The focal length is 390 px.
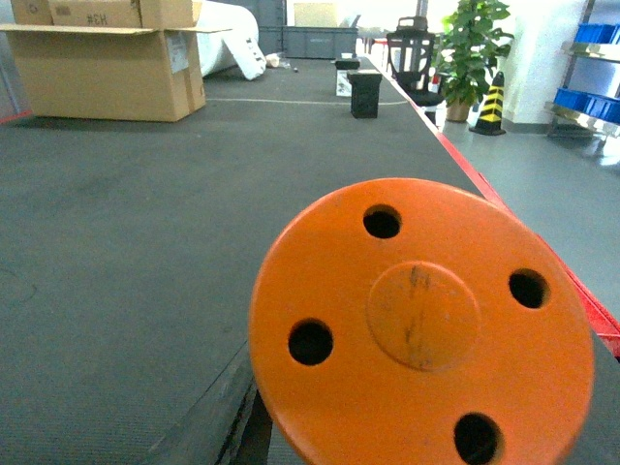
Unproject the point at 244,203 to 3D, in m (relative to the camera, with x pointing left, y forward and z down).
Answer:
(0.128, 0.688, -0.066)

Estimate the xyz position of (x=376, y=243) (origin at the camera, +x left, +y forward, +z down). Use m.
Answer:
(-0.012, 0.079, 0.000)

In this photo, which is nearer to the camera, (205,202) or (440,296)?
(440,296)

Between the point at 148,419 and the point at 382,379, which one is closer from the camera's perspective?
the point at 382,379

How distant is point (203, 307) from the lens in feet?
1.46

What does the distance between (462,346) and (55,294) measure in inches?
20.15

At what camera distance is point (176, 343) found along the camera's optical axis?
0.40 meters

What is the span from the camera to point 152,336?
40.4 centimetres

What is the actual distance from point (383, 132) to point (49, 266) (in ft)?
2.89

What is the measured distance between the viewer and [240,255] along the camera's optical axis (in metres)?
0.54

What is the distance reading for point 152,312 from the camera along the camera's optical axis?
1.427ft

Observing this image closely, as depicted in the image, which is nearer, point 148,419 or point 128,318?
point 148,419

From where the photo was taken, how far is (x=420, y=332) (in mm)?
74

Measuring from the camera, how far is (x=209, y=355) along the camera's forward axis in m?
0.39

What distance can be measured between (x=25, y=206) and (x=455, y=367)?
2.603 feet

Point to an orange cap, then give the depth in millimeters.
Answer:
(422, 325), 74 millimeters

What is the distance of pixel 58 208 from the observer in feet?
2.15

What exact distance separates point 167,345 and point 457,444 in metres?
0.38
